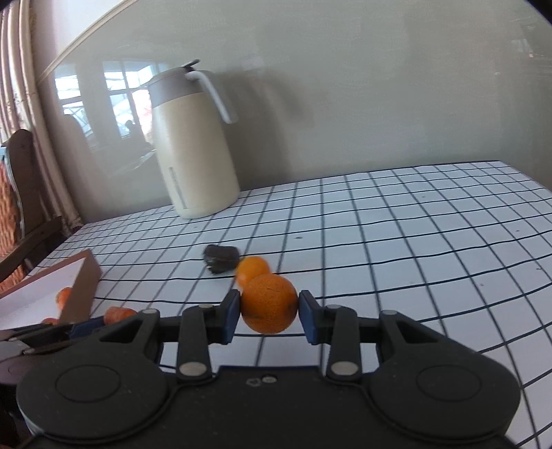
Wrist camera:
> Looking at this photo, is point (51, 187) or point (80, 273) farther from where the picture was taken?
Point (51, 187)
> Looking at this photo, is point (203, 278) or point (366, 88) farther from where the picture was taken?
Point (366, 88)
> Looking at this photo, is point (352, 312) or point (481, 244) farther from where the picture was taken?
Point (481, 244)
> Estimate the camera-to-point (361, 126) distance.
0.45 meters
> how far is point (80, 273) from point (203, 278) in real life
0.18 meters
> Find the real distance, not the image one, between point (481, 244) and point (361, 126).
0.33 meters
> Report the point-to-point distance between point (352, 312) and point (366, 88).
0.47 meters
